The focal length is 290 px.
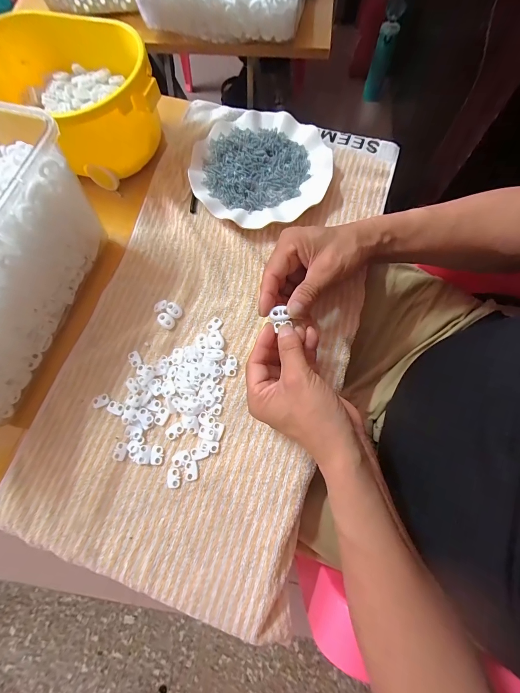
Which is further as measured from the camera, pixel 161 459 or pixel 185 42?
pixel 185 42

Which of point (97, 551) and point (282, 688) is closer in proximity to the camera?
point (97, 551)

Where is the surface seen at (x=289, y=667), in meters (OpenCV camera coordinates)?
(0.065, 0.709, 0.636)

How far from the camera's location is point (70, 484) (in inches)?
11.65

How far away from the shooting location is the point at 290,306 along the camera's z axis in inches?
11.03

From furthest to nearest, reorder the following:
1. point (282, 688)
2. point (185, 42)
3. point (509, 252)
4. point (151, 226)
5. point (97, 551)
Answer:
point (282, 688) → point (185, 42) → point (151, 226) → point (509, 252) → point (97, 551)

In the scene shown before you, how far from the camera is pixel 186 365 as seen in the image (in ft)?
1.050

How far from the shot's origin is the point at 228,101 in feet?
3.481

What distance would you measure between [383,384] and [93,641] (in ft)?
2.925

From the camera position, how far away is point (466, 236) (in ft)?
0.981

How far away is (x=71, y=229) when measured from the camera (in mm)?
306

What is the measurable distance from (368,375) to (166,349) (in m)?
0.272

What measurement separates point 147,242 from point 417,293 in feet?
1.181

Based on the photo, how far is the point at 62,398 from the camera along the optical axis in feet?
1.043

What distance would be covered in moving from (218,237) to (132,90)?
174 millimetres

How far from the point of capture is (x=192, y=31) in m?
0.482

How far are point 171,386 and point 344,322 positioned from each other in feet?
0.682

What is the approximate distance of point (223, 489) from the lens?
289 mm

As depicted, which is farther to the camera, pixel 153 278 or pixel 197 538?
pixel 153 278

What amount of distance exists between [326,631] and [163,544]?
17.2 centimetres

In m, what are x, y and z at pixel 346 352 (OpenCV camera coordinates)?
(0.097, 0.007, 0.325)

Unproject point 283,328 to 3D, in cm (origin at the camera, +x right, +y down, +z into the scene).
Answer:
(2.3, -1.8, 27.7)

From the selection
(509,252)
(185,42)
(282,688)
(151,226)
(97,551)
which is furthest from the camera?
(282,688)
